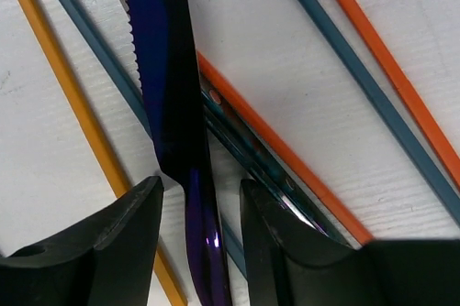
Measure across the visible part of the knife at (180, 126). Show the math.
True size ≈ 1.9 cm
Edge pixels: (152, 131), (204, 123)
Size in the image = √((204 − 152)² + (131 − 123)²) = 53 px
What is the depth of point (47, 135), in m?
0.140
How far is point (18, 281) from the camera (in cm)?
4.6
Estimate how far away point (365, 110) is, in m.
0.135
